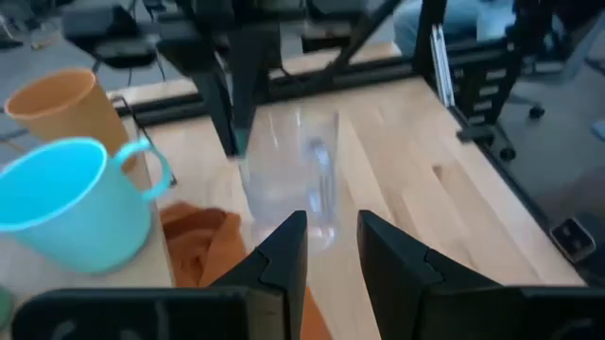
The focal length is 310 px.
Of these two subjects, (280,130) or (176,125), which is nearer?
(280,130)

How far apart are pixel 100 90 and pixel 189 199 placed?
0.245 meters

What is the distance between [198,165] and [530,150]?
1.618m

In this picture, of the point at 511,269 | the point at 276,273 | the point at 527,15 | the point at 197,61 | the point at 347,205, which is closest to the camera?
the point at 276,273

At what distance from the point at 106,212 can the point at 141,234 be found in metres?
0.048

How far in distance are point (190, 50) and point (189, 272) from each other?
31.4cm

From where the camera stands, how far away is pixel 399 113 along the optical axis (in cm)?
60.0

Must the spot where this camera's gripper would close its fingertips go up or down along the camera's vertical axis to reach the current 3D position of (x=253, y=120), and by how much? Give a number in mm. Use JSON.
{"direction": "up", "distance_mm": 53}

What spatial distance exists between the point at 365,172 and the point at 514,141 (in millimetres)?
1433

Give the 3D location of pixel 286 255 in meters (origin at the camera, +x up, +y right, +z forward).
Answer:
(-0.019, -0.004, 0.071)

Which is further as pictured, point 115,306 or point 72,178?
point 72,178

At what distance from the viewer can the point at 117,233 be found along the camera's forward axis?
0.807ft

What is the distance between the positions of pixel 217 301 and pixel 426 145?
551 millimetres

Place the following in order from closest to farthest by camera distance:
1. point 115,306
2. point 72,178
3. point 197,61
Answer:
1. point 115,306
2. point 197,61
3. point 72,178

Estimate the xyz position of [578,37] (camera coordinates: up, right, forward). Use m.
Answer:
(0.587, 1.184, 1.314)

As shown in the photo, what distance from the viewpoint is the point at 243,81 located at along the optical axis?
189 millimetres

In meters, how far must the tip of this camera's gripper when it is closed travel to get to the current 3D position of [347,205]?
0.365

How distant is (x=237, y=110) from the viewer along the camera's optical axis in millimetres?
192

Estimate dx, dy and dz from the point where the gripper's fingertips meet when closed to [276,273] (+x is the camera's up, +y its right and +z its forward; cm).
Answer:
(-0.2, -1.6, -4.6)

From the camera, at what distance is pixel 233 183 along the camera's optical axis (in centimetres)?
52.2

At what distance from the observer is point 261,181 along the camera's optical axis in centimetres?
19.1

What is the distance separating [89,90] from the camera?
28.4 centimetres

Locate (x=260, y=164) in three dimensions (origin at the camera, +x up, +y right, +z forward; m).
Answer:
(0.005, -0.028, 0.192)

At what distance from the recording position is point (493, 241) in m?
0.405

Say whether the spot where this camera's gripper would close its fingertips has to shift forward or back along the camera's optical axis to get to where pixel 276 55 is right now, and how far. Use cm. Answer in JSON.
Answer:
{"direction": "forward", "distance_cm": 8.9}

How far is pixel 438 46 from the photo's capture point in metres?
0.600

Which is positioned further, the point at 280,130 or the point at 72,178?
the point at 72,178
